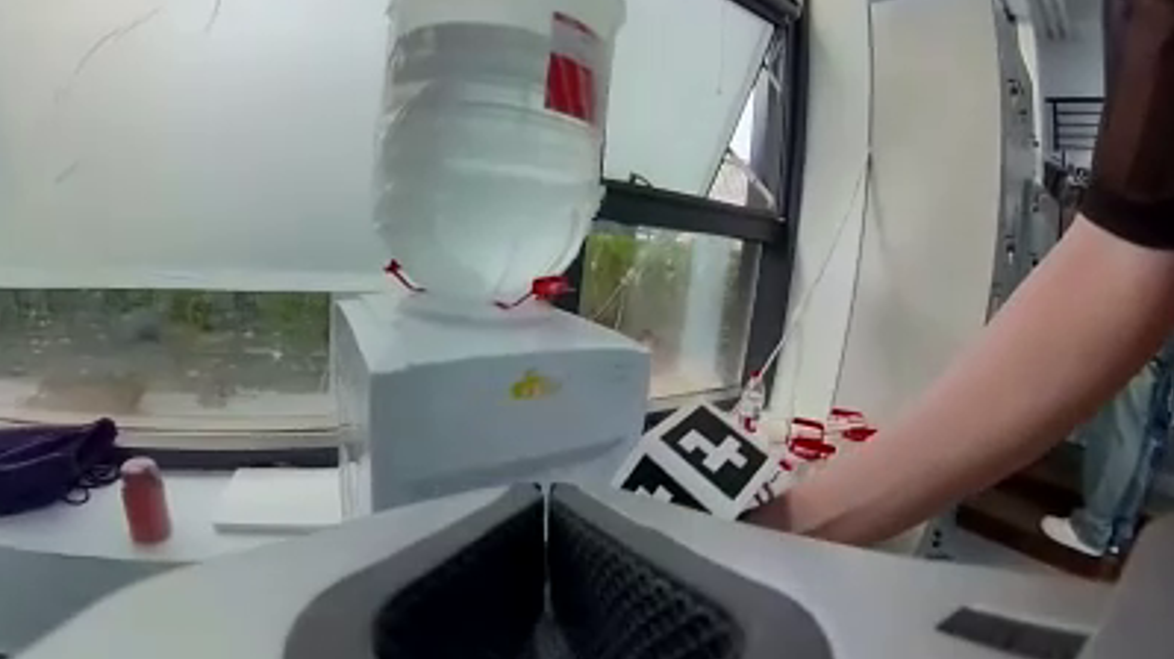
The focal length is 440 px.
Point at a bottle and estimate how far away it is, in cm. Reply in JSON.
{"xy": [510, 4], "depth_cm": 38.7}
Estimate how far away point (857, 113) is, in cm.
123.9
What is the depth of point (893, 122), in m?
1.138
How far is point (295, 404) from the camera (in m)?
0.952
